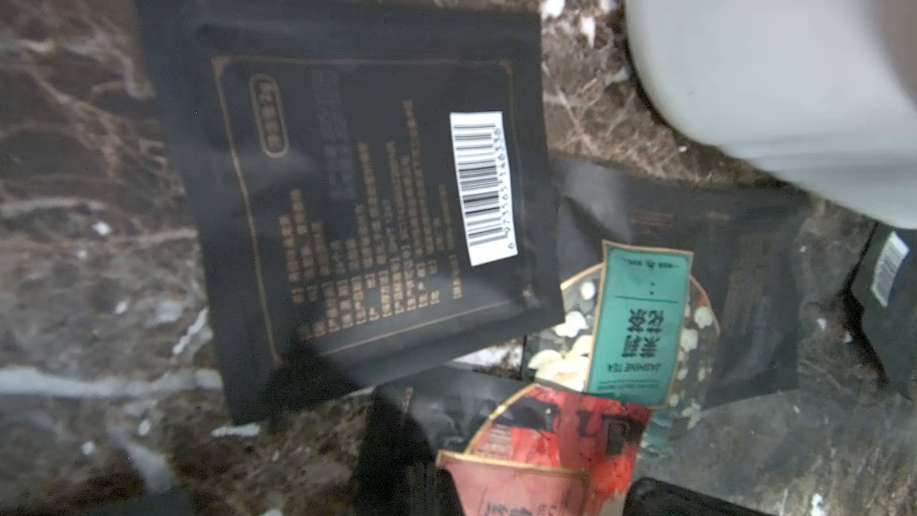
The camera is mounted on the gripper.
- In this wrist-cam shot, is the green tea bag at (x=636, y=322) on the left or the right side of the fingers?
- right
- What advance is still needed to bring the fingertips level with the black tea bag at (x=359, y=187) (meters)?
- about 0.02 meters
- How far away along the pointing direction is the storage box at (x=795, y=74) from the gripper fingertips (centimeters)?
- about 3 centimeters
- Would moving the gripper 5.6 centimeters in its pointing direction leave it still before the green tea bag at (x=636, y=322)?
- nope
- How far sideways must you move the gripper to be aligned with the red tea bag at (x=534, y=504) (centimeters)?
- right by 3 centimeters
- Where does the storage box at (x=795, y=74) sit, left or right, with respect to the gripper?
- right
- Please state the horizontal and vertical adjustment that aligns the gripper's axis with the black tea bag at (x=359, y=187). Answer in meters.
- left by 0.02 meters and up by 0.07 meters
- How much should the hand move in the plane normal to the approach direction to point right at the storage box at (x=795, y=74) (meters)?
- right by 0.08 meters and up by 0.09 meters
